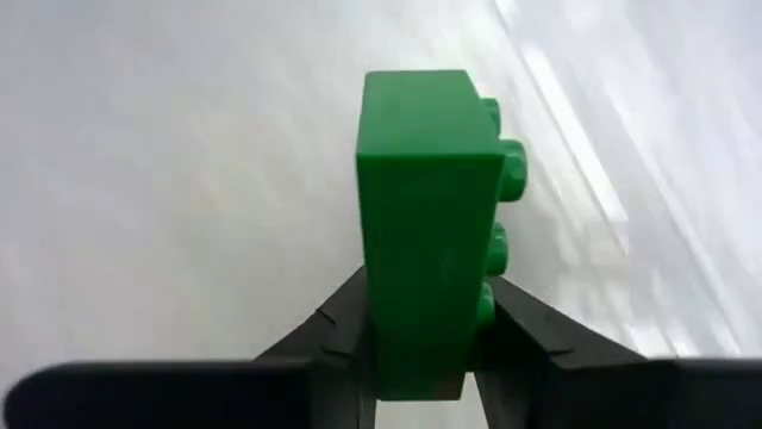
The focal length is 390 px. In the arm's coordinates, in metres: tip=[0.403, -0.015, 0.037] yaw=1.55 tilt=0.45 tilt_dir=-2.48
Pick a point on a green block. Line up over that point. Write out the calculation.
Green block: at (428, 227)
Going straight down, the gripper lands at: (417, 280)
Gap right in the picture: about 0.012 m
Gap up in the picture: about 0.017 m
Picture right, in the arm's axes = (cos(yaw), sin(yaw)) = (cos(1.55), sin(1.55)) = (0.021, 1.000)
Picture up, in the arm's axes = (-sin(yaw), cos(yaw)) = (-1.000, 0.021)
Move = gap right * picture right + gap up * picture up = 0.012 * (0.021, 1.000) + 0.017 * (-1.000, 0.021) = (-0.017, 0.012) m
Target = tip + move = (0.403, -0.015) + (-0.017, 0.012) = (0.386, -0.003) m
Distance to move = sqrt((-0.017)^2 + 0.012^2) = 0.021 m
Lined up before moving (within 0.02 m)? 0.021 >= 0.02, so no
